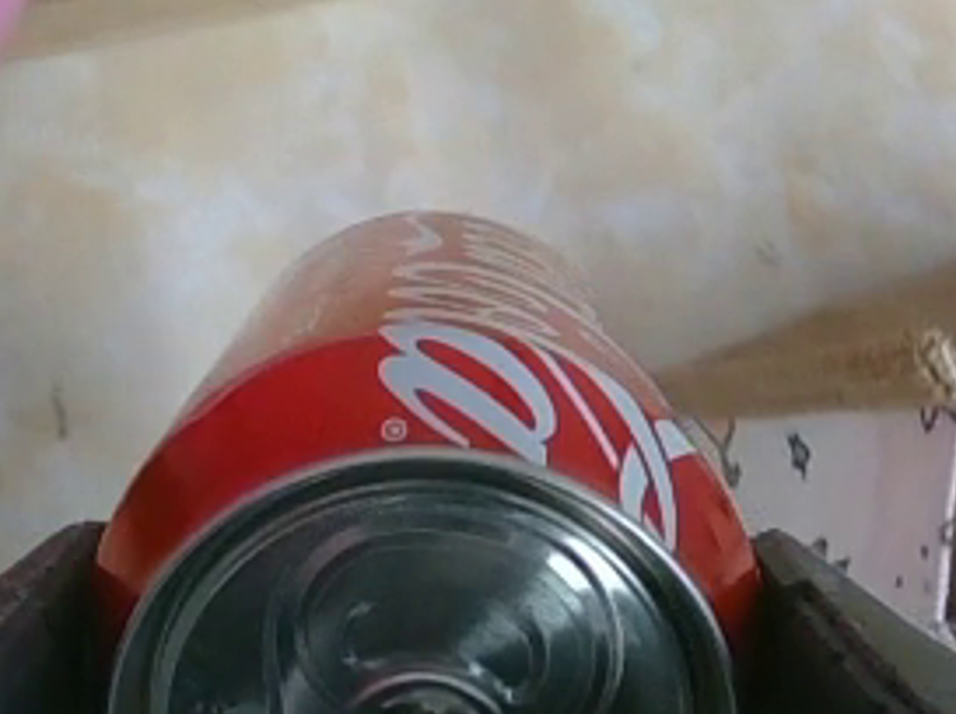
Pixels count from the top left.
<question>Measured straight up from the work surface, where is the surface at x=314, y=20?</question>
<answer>~0 millimetres.</answer>
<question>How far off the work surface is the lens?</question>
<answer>~353 millimetres.</answer>
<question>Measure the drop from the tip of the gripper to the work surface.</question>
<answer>~204 millimetres.</answer>
